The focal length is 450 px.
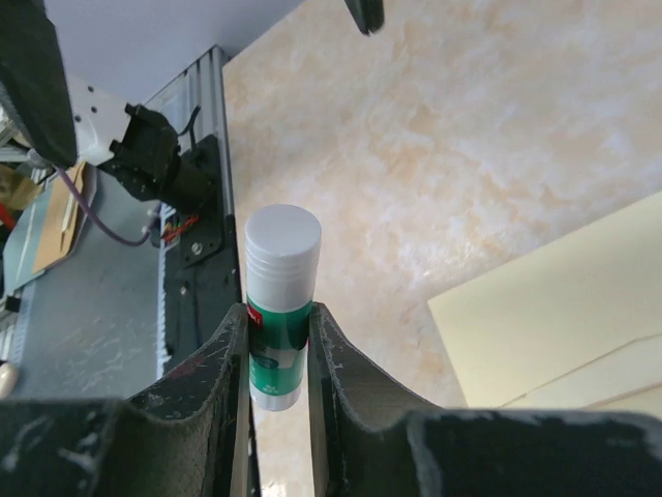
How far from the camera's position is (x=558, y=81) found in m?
0.382

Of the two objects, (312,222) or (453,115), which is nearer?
(312,222)

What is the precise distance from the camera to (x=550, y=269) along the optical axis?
0.328 m

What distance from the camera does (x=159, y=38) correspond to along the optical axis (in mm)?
711

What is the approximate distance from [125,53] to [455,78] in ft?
1.843

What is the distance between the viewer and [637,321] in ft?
0.948

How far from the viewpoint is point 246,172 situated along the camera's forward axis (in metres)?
0.562

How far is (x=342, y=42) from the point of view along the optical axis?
556 mm

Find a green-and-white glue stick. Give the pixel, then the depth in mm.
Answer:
[280, 243], 108 mm

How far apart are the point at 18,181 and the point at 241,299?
72.9 centimetres

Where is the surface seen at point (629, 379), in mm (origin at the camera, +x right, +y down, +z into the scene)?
(177, 78, 279)

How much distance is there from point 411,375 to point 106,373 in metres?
0.409

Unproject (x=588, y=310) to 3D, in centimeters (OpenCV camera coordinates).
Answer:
(16.8, 4.0, 30.5)

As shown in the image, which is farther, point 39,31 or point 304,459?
point 304,459

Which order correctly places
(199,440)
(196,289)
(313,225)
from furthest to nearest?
1. (196,289)
2. (313,225)
3. (199,440)

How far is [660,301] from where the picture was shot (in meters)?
0.287

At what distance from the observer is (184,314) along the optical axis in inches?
20.15

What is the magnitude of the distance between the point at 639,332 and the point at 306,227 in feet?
0.873
